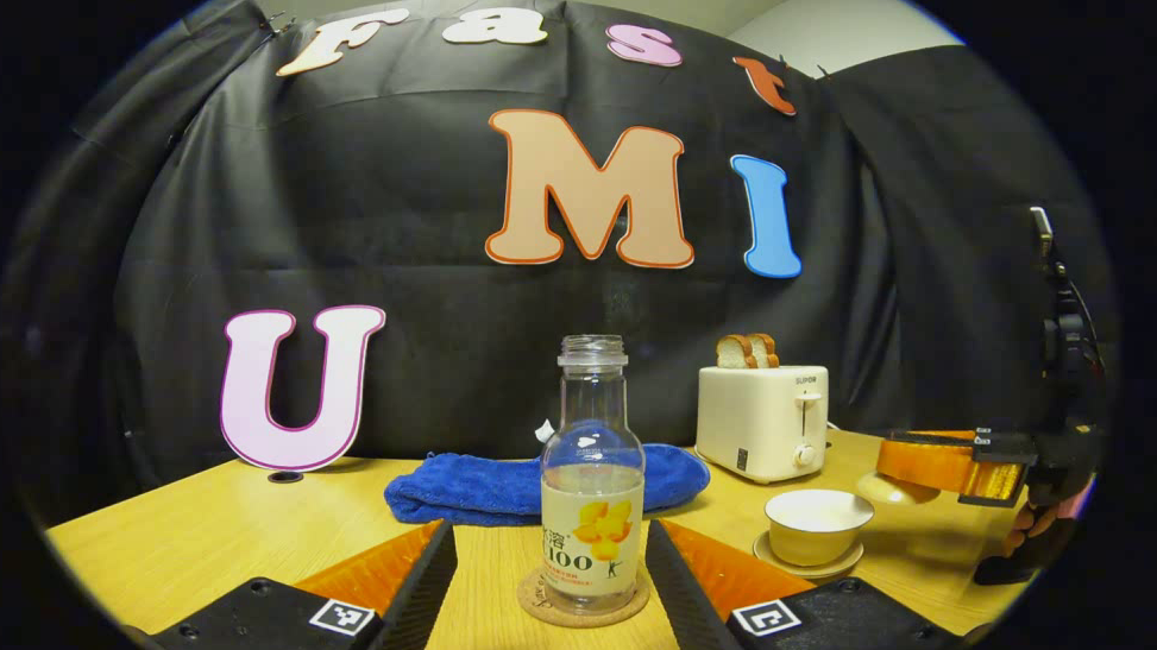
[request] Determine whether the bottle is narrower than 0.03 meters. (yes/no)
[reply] No.
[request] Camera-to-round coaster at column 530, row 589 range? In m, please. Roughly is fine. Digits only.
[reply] 0.21
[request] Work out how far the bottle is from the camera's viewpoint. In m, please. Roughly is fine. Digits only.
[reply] 0.18
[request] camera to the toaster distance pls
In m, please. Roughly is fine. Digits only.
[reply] 0.40
